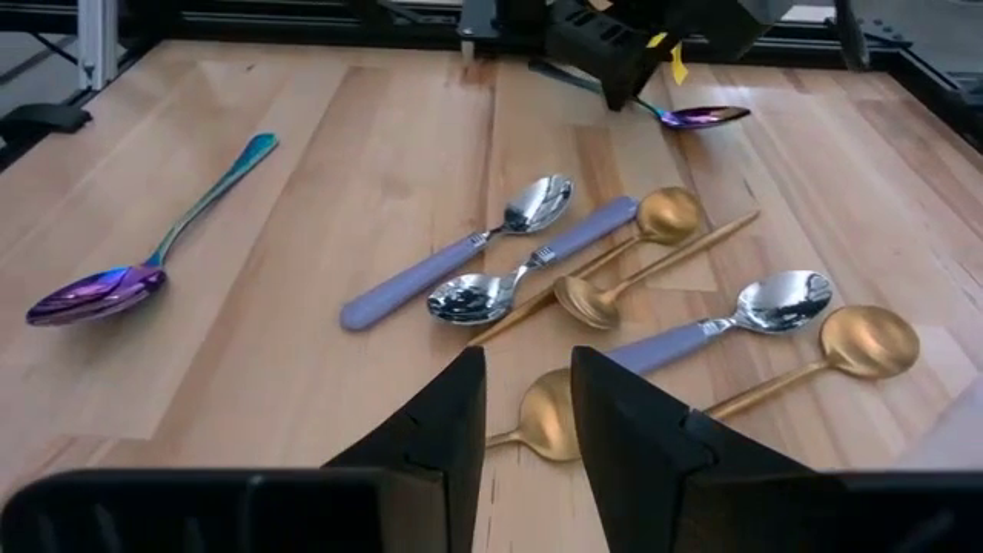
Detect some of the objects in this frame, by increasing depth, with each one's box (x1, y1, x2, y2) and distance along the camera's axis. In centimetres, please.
gold spoon: [485, 369, 581, 461], 20.8 cm
iridescent rainbow spoon: [26, 134, 278, 326], 23.6 cm
gold spoon: [705, 306, 920, 418], 24.2 cm
gold spoon: [553, 210, 759, 329], 25.3 cm
purple handled spoon: [427, 197, 639, 326], 25.3 cm
purple handled spoon: [485, 270, 832, 461], 25.5 cm
gold spoon: [467, 187, 700, 346], 30.4 cm
purple handled spoon: [339, 174, 574, 332], 30.5 cm
purple handled spoon: [528, 58, 751, 131], 38.7 cm

